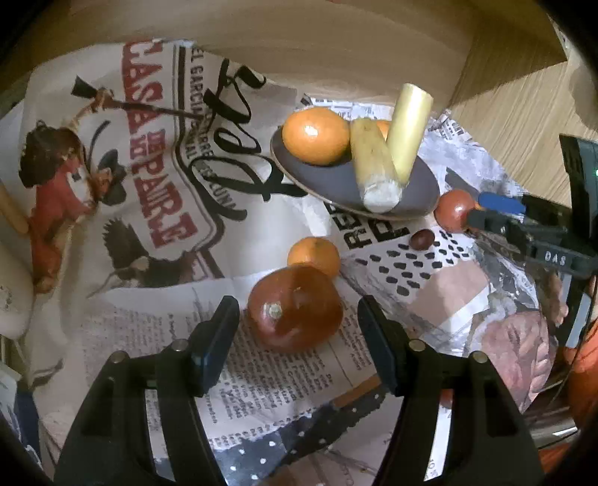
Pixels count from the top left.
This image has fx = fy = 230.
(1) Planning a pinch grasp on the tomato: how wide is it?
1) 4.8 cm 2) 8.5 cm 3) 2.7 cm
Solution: 1
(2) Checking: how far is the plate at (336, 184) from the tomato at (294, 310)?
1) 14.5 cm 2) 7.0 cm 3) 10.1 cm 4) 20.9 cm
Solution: 1
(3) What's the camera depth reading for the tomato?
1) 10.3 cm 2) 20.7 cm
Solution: 1
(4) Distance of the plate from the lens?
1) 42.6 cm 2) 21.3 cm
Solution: 2
